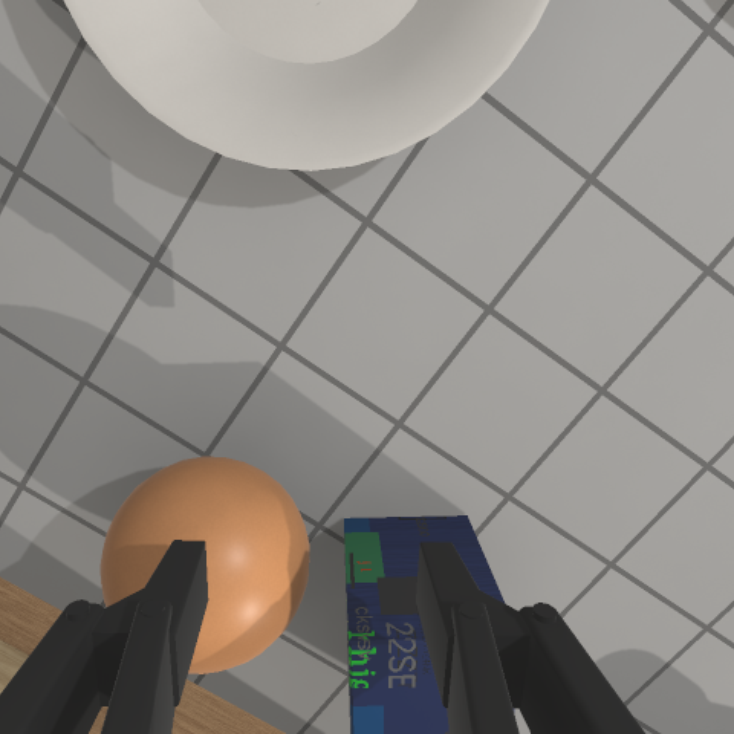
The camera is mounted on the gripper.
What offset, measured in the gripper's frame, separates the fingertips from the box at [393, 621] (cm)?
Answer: 2.3 centimetres to the right; 2.5 centimetres down; 1.2 centimetres forward
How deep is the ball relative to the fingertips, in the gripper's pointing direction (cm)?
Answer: 1.3 centimetres
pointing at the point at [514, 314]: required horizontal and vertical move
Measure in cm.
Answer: 6.9 centimetres to the right; 5.5 centimetres up
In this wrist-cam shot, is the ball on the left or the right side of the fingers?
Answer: left
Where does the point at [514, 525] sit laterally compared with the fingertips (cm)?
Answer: 7.7 centimetres to the right
